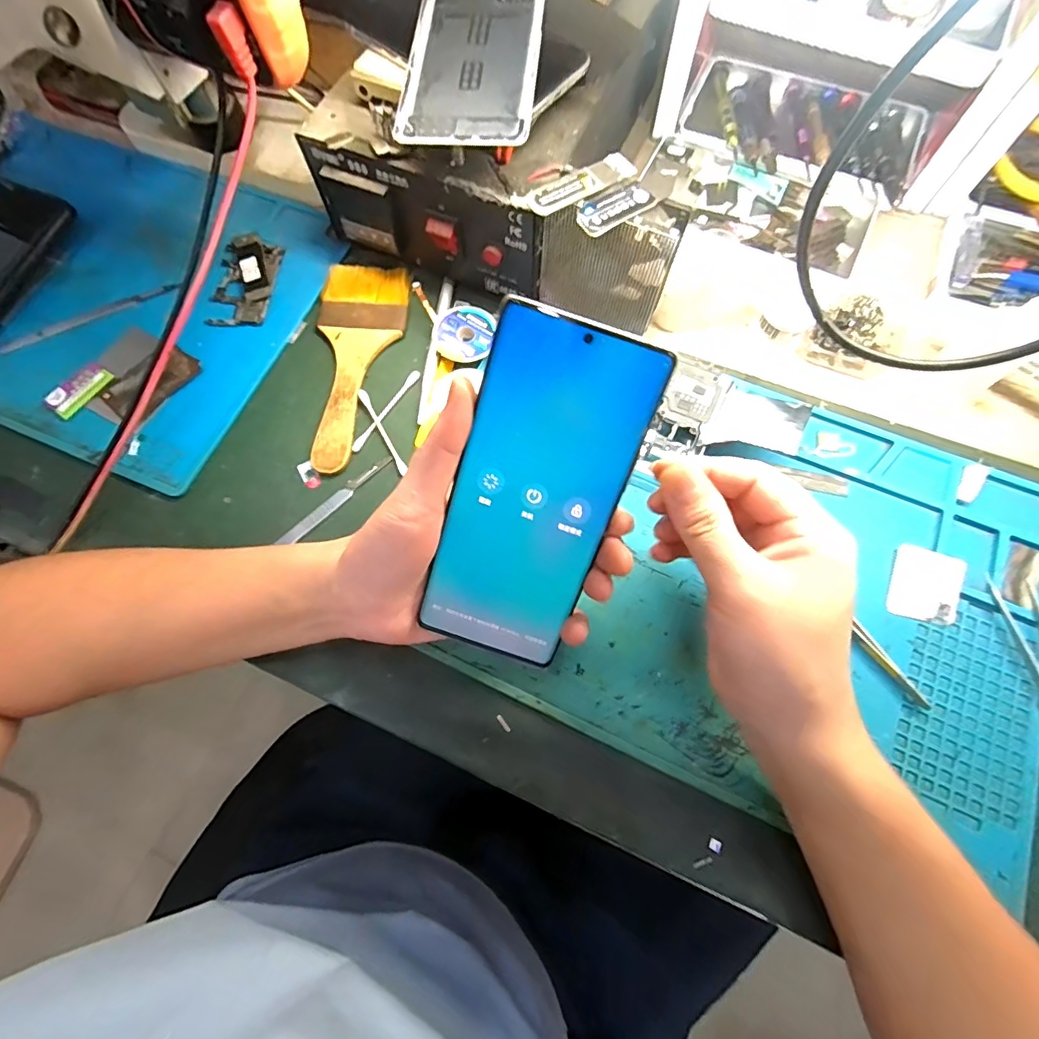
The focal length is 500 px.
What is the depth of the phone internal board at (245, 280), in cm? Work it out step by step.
Edge pixels: (254, 234), (228, 326)
Physical size across the line of sight ~ 7.2 cm
Size in pixels = sqrt((254 - 228)**2 + (326 - 234)**2) = 96 px
Distance = focal length * physical size / size in pixels = 500 * 7.2 / 96 = 37.5 cm
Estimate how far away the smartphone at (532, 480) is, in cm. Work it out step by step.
Edge pixels: (593, 322), (484, 648)
Physical size across the line of sight ~ 15.4 cm
Size in pixels = sqrt((593 - 484)**2 + (648 - 322)**2) = 344 px
Distance = focal length * physical size / size in pixels = 500 * 15.4 / 344 = 22.4 cm
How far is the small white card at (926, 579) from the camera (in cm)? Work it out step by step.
Edge pixels: (890, 577), (961, 593)
Physical size across the line of sight ~ 4.2 cm
Size in pixels = sqrt((961 - 890)**2 + (593 - 577)**2) = 73 px
Distance = focal length * physical size / size in pixels = 500 * 4.2 / 73 = 28.8 cm
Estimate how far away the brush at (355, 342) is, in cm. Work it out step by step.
Edge pixels: (360, 265), (337, 473)
Physical size across the line of sight ~ 14.7 cm
Size in pixels = sqrt((360 - 337)**2 + (473 - 265)**2) = 209 px
Distance = focal length * physical size / size in pixels = 500 * 14.7 / 209 = 35.2 cm
